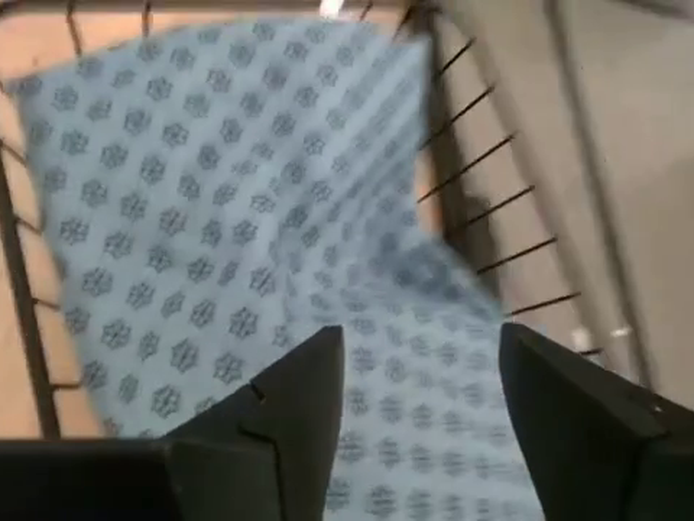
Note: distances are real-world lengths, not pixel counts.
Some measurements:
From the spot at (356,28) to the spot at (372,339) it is 153 mm.
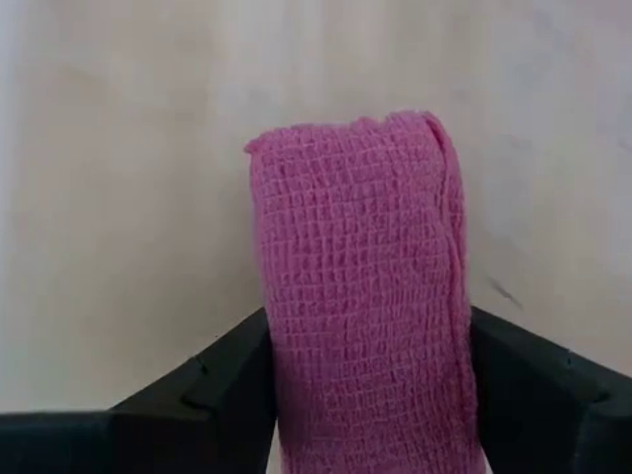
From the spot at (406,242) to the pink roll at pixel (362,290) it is 13 mm.
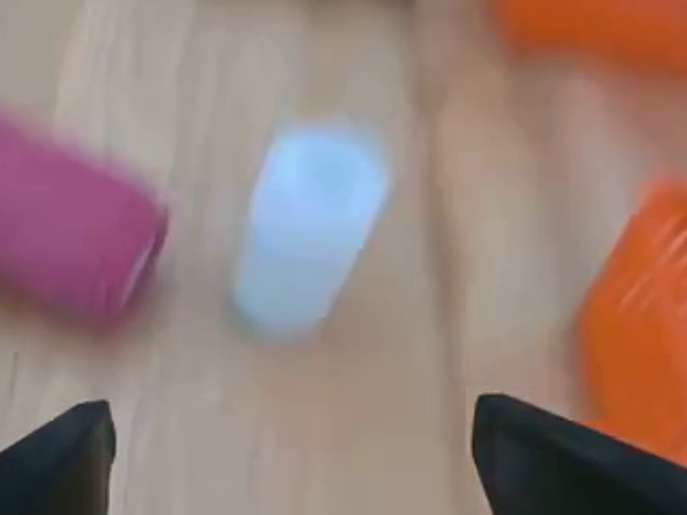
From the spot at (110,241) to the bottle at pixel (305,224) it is 54 mm.
